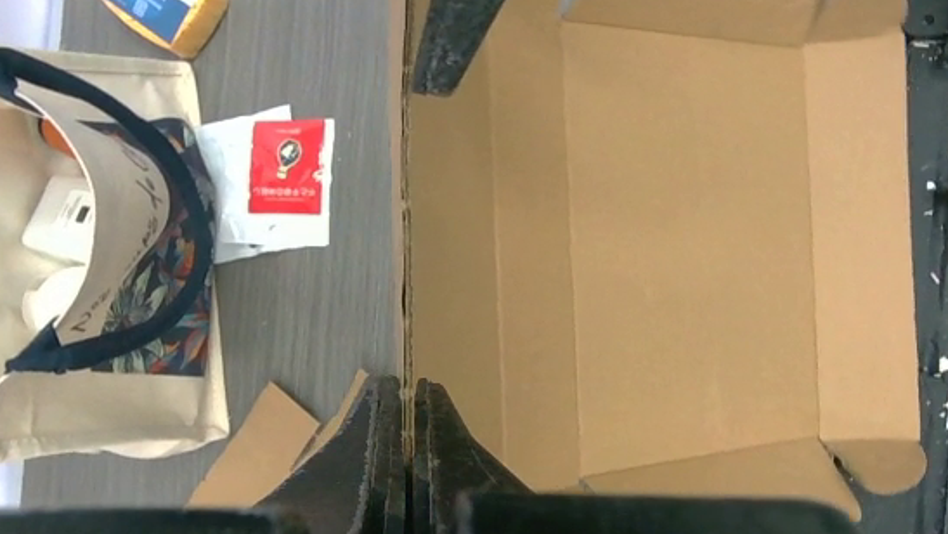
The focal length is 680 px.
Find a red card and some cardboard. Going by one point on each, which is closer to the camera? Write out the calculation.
Red card: at (286, 153), depth ≈ 57.3 cm
Cardboard: at (659, 255), depth ≈ 40.5 cm
Compare the depths: 40.5 < 57.3
Closer: cardboard
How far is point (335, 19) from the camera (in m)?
0.568
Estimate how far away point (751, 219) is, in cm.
41.6
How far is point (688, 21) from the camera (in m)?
0.401
